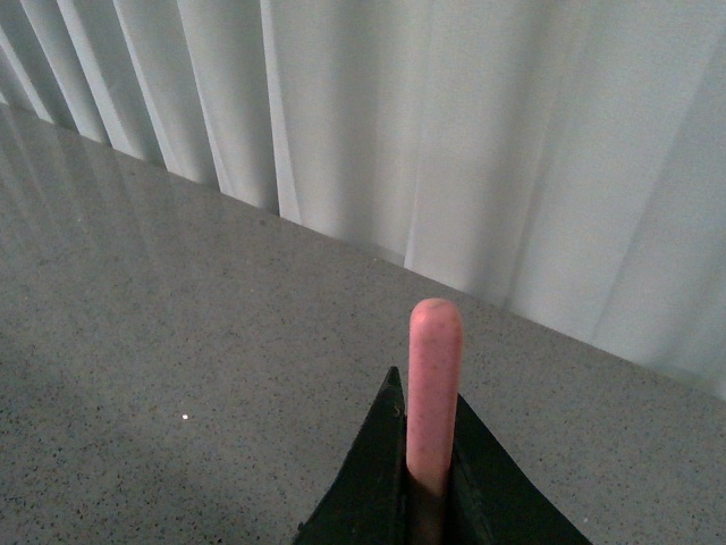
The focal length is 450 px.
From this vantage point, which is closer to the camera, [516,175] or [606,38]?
[606,38]

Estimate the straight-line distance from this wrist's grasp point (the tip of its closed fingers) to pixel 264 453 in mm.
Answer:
307

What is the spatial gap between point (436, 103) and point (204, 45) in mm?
295

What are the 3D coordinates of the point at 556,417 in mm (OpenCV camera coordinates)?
(168, 121, 392)

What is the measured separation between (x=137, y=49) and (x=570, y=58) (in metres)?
0.539

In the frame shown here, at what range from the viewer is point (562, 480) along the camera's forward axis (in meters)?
0.347

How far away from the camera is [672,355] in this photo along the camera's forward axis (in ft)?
1.451

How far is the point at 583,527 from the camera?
31.9 centimetres

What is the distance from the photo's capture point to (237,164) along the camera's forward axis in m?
0.621

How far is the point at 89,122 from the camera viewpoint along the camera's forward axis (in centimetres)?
78.5

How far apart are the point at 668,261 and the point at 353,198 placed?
0.342 metres

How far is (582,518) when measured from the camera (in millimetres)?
324

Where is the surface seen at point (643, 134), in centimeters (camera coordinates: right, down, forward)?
(20.8, -10.7, 33.2)

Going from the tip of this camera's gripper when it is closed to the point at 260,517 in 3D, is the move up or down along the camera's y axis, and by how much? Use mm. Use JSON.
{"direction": "down", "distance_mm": 152}

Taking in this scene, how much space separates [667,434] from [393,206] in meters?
0.354

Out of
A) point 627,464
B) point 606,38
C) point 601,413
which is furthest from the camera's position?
point 601,413

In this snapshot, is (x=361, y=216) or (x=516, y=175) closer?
(x=516, y=175)

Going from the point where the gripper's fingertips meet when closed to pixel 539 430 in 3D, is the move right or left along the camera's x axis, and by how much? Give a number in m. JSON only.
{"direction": "right", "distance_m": 0.141}

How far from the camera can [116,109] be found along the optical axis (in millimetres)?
706

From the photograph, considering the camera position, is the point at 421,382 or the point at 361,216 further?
the point at 361,216

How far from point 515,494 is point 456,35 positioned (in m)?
0.389

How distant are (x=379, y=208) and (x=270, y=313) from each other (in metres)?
0.189

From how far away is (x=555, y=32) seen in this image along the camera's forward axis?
0.353m

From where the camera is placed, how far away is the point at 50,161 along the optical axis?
820 mm

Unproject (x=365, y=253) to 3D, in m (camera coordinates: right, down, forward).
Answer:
(0.003, -0.032, 0.597)

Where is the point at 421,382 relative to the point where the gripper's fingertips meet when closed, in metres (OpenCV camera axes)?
(0.001, -0.007, -0.032)

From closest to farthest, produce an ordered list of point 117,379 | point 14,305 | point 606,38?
point 606,38 < point 117,379 < point 14,305
